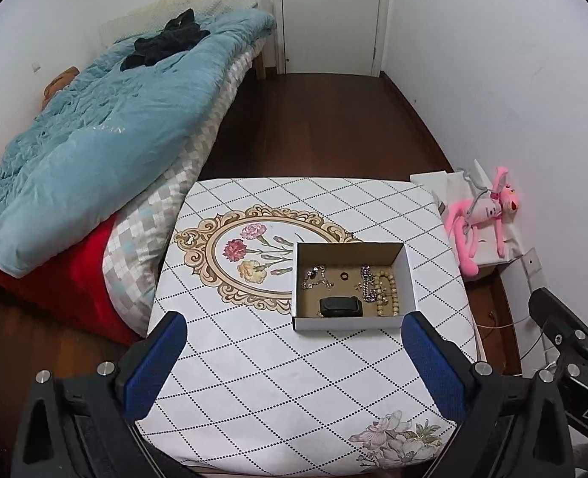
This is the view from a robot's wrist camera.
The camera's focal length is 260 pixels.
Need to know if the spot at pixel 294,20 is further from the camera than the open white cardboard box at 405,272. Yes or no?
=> Yes
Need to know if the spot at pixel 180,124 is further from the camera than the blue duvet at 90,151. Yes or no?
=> Yes
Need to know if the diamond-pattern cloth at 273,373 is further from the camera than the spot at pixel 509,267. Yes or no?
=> No
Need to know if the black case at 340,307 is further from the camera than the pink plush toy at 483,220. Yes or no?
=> No
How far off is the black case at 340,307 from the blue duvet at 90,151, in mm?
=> 563
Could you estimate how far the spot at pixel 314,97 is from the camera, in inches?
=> 66.7
